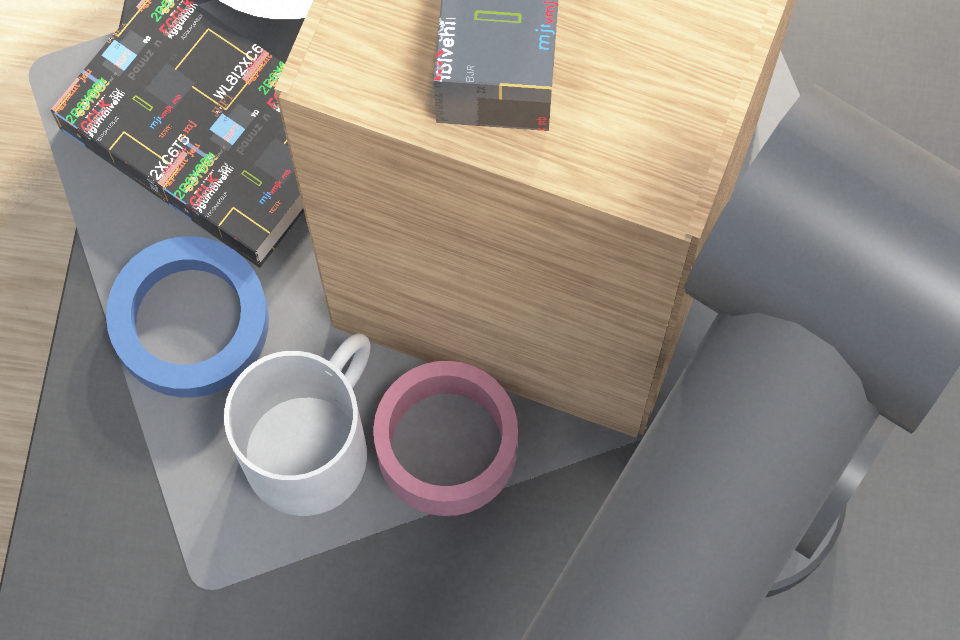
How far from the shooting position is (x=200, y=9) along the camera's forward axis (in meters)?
1.549

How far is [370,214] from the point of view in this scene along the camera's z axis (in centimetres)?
124.5

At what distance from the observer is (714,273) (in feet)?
2.938

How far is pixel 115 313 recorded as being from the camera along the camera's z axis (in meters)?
1.496

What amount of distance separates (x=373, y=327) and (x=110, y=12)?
104.2cm

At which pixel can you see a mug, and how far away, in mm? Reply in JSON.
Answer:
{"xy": [300, 427], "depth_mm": 1493}

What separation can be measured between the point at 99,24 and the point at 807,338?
164.2 cm

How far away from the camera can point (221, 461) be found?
1.490m

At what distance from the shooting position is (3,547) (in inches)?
87.73

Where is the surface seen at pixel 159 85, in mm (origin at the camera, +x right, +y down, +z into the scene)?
(-226, -165, 1532)

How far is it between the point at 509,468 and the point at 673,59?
41.5 cm

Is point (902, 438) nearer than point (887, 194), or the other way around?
point (887, 194)

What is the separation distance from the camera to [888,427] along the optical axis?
125.6 cm

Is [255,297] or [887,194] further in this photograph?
[255,297]

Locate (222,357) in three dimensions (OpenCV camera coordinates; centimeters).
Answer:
(-17.6, 2.6, 148.7)

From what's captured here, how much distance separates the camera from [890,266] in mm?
867

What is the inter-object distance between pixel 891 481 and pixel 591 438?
207 millimetres
